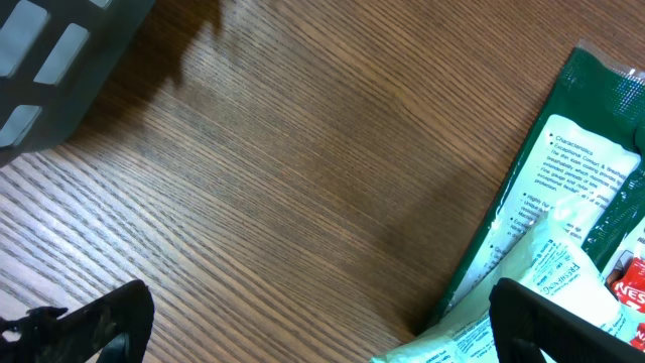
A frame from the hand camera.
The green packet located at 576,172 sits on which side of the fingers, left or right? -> Right.
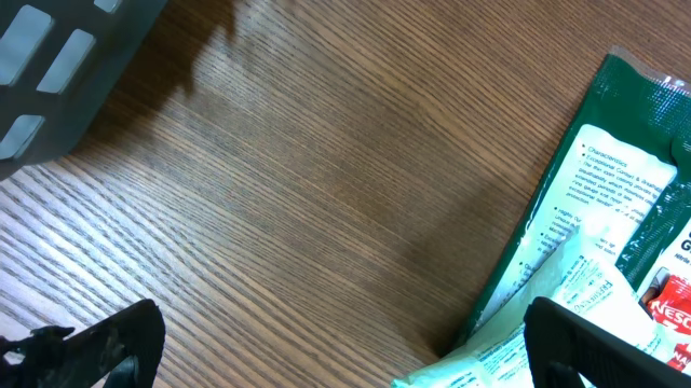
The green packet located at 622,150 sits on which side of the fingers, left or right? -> Right.
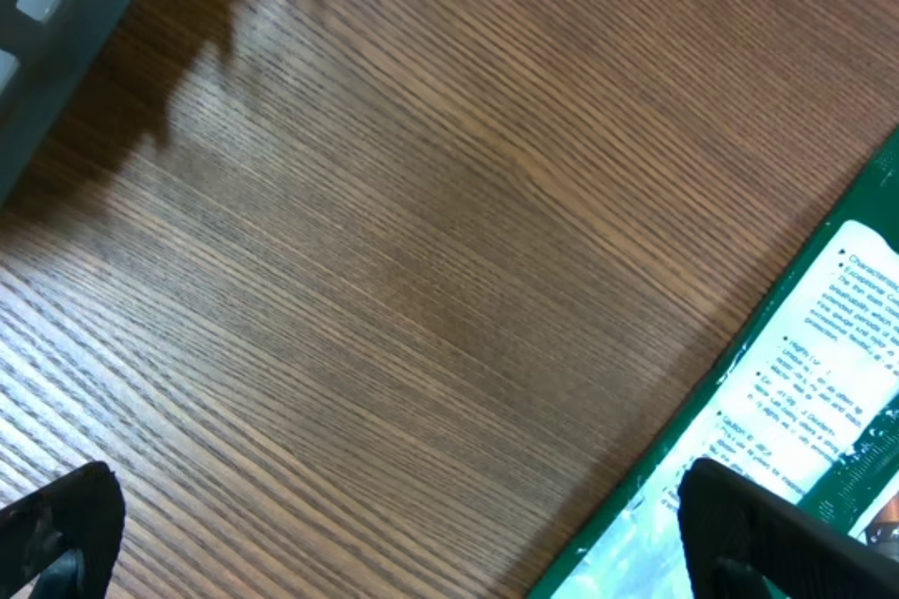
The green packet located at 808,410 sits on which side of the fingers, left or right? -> Right.
